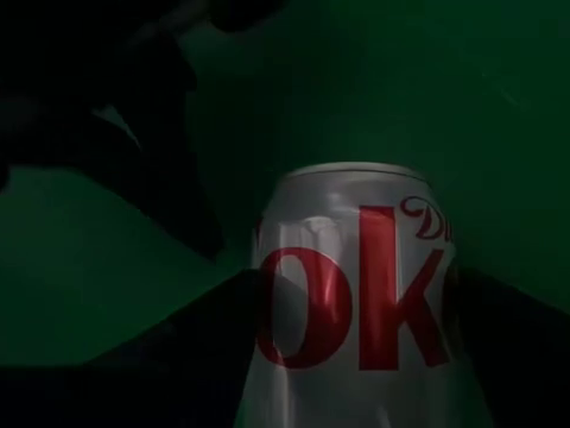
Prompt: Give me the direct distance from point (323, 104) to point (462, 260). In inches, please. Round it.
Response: 4 inches

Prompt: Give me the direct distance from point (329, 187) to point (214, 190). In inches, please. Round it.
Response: 4 inches

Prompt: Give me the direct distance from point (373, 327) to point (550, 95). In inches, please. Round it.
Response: 5 inches

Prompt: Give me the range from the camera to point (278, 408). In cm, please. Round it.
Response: 10 centimetres

